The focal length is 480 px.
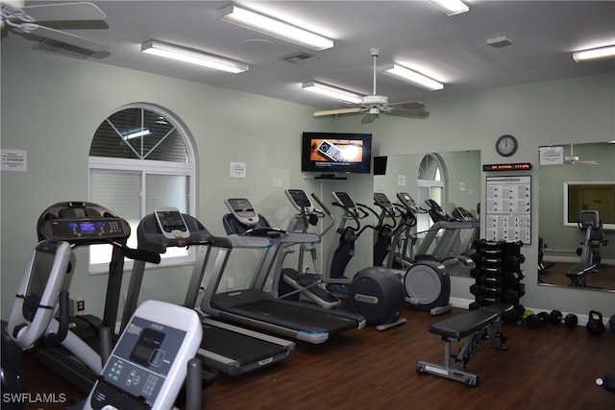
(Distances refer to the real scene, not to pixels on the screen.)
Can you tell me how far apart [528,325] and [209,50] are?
4.57 metres

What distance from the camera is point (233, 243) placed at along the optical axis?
497 cm

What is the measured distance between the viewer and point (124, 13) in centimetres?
372

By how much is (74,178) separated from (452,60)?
13.4 ft

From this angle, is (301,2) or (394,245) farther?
(394,245)

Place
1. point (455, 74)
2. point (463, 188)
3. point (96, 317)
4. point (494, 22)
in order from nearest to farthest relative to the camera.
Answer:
point (494, 22), point (96, 317), point (455, 74), point (463, 188)

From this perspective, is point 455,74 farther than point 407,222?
No

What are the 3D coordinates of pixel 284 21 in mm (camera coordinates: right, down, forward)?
(-184, -1498, 3889)

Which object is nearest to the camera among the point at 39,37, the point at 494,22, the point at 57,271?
the point at 57,271

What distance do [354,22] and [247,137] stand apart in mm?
2968

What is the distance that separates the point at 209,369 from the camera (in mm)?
3842

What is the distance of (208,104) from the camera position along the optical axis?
6.07 m

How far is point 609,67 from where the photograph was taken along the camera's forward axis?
205 inches

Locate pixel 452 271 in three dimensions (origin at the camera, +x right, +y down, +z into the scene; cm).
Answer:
(200, 92, 659)

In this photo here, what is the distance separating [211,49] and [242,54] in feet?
1.03

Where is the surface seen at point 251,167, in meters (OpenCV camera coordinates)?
(-0.78, -0.52, 6.59)

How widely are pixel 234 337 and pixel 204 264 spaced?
89cm

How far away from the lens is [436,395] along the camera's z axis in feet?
11.7

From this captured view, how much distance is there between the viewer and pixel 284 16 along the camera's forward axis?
3795 millimetres

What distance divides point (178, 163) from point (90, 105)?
1.23 meters

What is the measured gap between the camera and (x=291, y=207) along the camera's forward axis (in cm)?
716

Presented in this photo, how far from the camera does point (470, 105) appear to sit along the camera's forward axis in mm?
6391

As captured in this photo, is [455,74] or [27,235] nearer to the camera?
[27,235]
